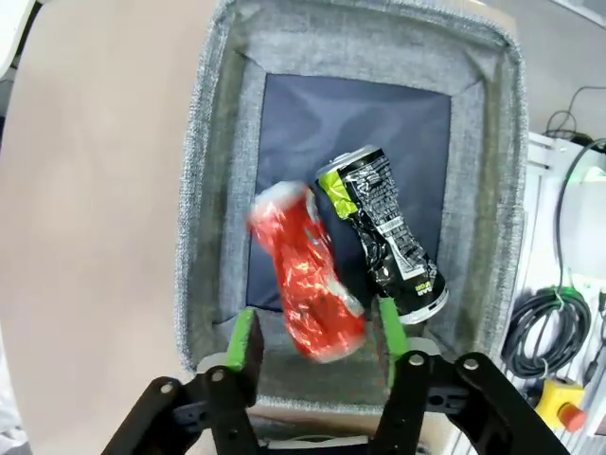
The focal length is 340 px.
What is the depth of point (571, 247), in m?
0.369
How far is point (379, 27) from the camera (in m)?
0.230
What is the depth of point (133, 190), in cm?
29.9
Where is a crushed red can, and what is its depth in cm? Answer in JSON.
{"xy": [323, 315], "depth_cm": 23.0}
